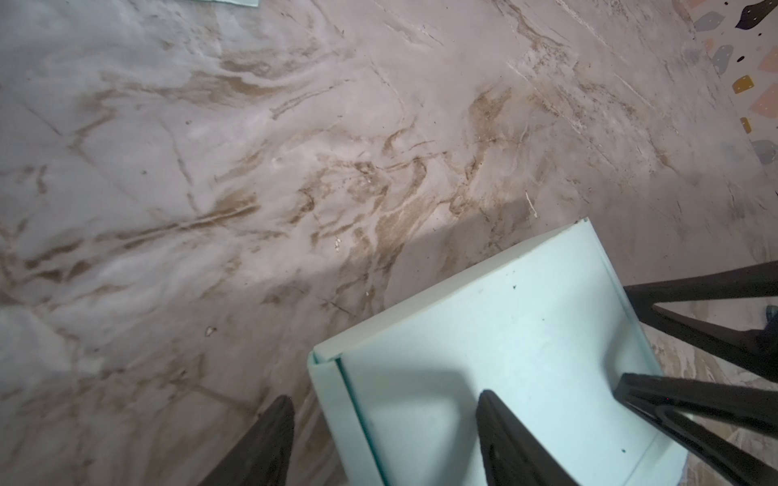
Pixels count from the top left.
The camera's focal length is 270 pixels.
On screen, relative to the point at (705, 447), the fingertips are higher.
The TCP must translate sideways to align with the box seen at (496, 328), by 45 mm to the right.
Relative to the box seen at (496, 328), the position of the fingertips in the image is lower.
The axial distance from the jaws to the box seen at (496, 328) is 22 mm.
